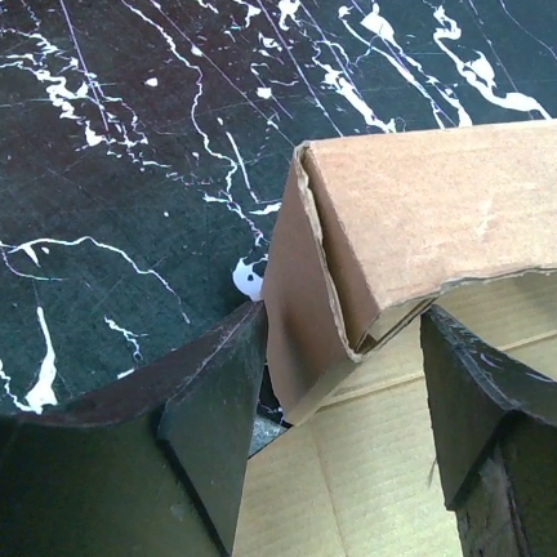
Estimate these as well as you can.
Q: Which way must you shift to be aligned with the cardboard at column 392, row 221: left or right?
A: Right
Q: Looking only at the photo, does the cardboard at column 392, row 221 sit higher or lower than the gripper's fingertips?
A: Higher
